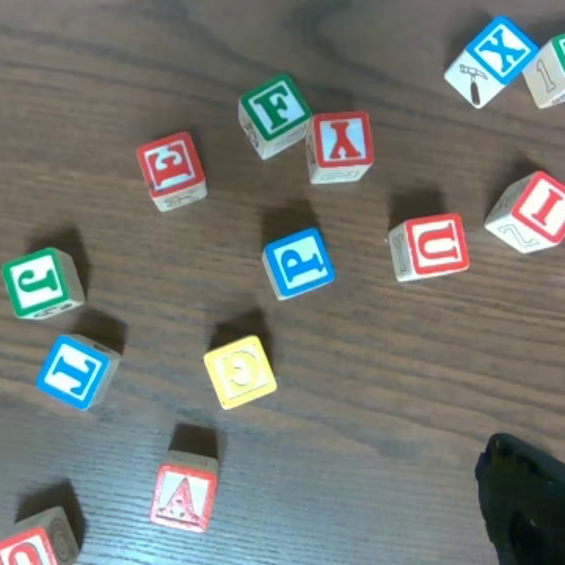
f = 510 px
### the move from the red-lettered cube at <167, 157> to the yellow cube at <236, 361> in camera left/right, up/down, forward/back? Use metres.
0.037m right, 0.107m down, 0.010m back

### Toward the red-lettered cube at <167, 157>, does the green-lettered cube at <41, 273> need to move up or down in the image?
up

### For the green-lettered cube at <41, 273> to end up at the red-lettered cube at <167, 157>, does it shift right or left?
right

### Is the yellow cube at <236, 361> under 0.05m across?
yep

